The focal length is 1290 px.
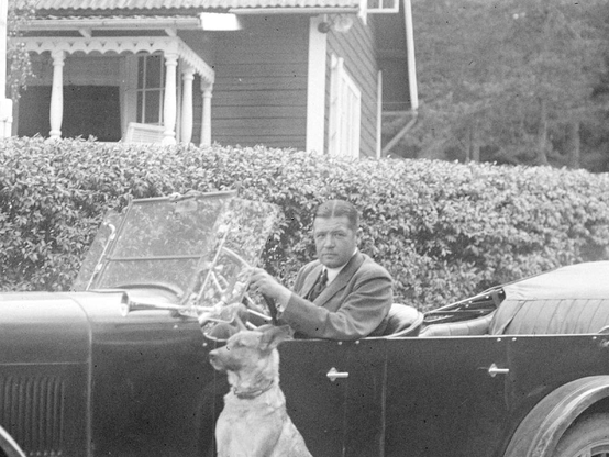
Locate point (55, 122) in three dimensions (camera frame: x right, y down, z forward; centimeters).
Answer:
(-287, -123, 1474)

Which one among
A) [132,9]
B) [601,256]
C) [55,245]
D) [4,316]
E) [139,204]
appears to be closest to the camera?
[4,316]

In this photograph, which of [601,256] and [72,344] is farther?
[601,256]

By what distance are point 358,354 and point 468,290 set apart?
213 inches

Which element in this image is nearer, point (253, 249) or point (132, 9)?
point (253, 249)

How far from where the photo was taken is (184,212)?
15.9 ft

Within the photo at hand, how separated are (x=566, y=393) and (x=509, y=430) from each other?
0.84 ft

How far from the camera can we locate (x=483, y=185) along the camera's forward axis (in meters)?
10.2

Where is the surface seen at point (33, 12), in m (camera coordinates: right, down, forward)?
(-2.99, -2.39, 14.08)

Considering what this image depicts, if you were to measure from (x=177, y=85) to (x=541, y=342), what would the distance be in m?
11.8

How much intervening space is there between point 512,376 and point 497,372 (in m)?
0.08

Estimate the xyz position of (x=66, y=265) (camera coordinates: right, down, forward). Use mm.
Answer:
(-1587, 245, 8505)

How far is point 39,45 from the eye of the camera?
49.9 feet

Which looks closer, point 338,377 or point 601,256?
point 338,377

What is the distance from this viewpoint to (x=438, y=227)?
9.99m

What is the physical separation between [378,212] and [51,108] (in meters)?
7.05

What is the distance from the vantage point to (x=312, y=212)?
9274mm

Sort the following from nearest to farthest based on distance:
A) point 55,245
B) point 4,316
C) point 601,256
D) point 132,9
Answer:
1. point 4,316
2. point 55,245
3. point 601,256
4. point 132,9

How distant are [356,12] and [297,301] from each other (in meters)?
11.3

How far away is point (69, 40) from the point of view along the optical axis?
49.8 feet

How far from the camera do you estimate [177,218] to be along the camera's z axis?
486 centimetres

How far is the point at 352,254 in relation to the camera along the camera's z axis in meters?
5.02

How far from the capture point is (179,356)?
4387 mm
